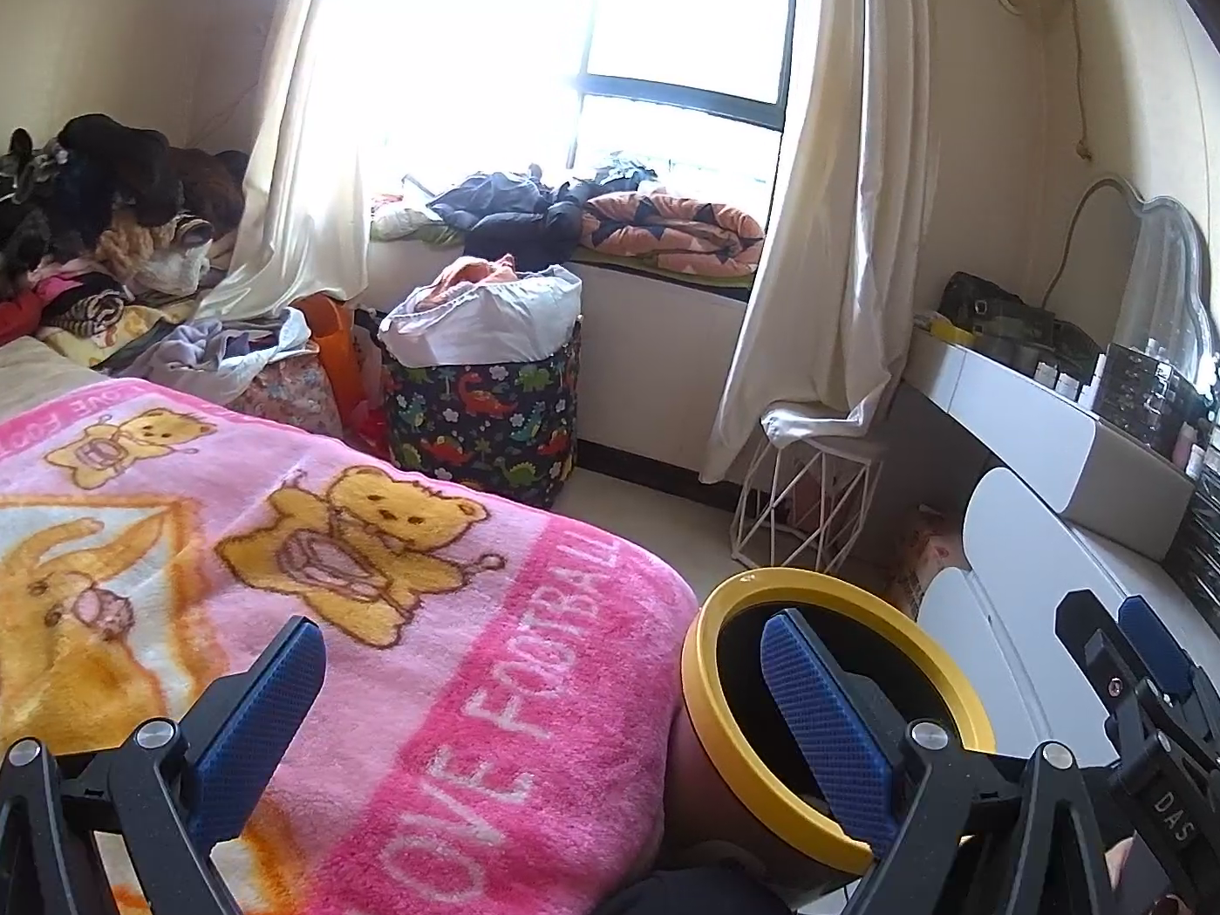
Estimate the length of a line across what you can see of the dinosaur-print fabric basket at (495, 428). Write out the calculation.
True size ≈ 50.4 cm
Opposite edges: (386, 414), (575, 414)
Size in the image = 575 - 386 = 189 px
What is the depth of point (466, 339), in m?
1.182
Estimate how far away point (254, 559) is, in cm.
36.9
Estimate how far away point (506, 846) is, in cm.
21.6
